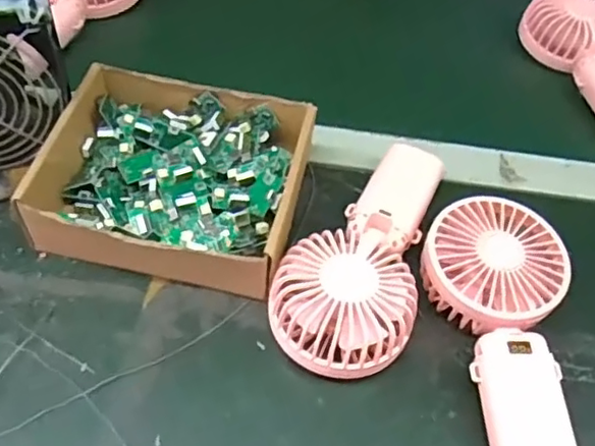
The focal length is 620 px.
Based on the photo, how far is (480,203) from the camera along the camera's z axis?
0.413 meters

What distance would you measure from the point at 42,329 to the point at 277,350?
0.472 ft

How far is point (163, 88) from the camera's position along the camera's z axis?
0.452 meters

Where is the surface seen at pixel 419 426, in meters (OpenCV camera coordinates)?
(0.071, 0.119, 0.363)

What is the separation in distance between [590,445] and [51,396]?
1.027 ft

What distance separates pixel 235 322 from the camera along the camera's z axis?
15.62 inches

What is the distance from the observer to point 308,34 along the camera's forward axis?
868 millimetres

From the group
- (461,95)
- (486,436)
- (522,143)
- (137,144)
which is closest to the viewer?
(486,436)

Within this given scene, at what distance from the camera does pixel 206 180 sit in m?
0.434

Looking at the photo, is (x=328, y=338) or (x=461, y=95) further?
(x=461, y=95)

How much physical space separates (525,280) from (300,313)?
0.460 ft

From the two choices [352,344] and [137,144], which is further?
[137,144]

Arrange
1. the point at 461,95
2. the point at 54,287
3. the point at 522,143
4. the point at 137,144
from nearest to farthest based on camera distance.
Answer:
the point at 54,287, the point at 137,144, the point at 522,143, the point at 461,95

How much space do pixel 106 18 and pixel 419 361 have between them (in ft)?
1.392

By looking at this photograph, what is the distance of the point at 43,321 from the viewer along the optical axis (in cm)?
38.2

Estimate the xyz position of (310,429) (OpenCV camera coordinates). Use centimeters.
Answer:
(0.7, 11.9, 35.8)

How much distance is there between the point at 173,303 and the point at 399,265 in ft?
0.478

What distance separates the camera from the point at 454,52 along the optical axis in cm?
74.0

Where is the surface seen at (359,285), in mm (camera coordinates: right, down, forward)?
(36, 37, 363)

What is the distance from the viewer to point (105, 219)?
420mm

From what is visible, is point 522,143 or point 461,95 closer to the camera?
point 522,143

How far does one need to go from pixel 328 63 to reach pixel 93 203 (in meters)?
0.526

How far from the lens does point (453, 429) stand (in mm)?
361
